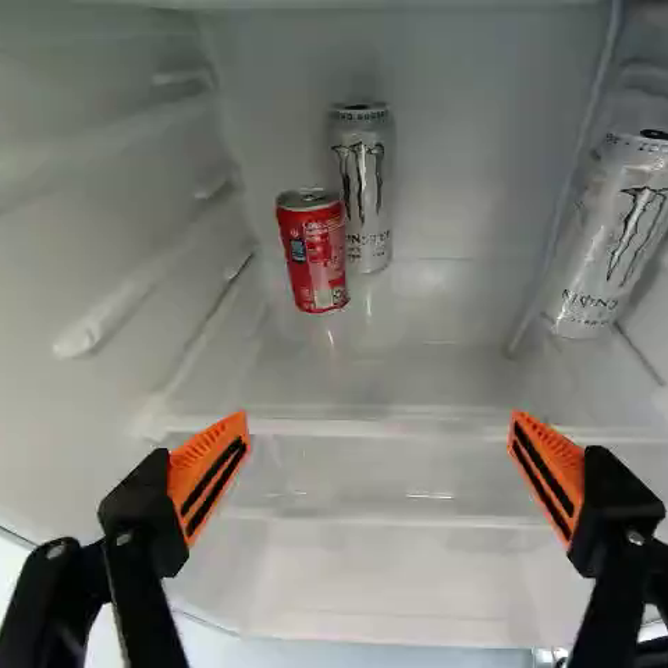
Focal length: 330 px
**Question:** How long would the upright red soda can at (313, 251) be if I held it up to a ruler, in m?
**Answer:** approx. 0.107 meters

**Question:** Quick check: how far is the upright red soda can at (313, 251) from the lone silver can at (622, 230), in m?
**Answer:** approx. 0.225 meters

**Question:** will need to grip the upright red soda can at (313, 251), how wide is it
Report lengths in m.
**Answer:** approx. 0.051 meters

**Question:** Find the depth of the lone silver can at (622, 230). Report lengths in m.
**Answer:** approx. 0.221 meters

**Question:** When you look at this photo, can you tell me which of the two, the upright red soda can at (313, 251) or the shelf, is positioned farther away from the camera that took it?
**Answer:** the shelf

